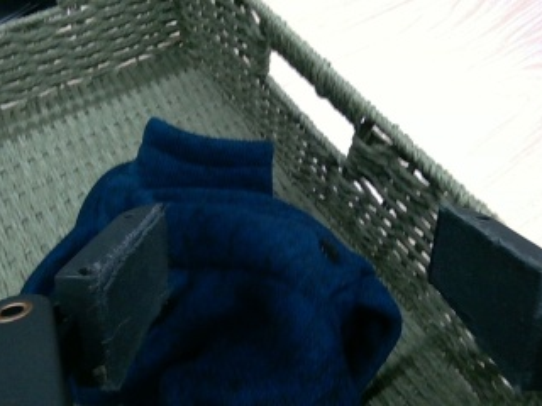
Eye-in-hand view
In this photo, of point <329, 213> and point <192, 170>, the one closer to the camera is point <192, 170>.
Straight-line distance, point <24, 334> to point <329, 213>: 21 cm.
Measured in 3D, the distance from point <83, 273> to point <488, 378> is 22 cm.
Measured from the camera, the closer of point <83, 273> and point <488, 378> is point <83, 273>.
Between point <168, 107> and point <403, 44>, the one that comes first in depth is point <168, 107>.
